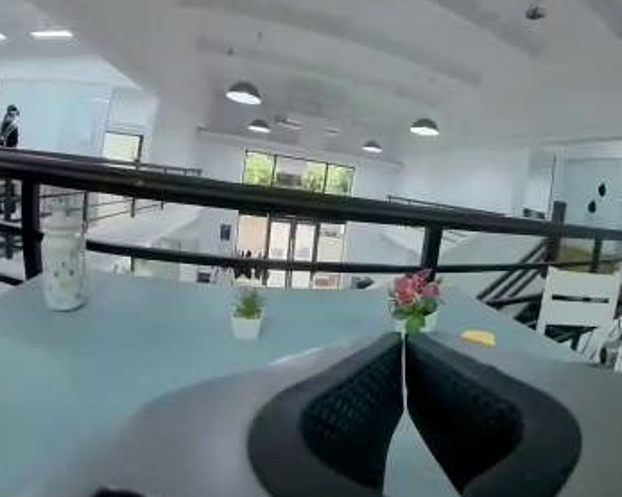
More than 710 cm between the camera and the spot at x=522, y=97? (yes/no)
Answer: no
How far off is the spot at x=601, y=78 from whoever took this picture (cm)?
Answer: around 176.4 cm
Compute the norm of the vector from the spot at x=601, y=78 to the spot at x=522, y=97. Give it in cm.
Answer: around 143.4 cm
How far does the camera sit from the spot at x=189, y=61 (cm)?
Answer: around 474.7 cm
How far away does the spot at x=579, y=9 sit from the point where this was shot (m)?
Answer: around 1.305 m
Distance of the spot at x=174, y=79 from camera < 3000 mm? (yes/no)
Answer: no
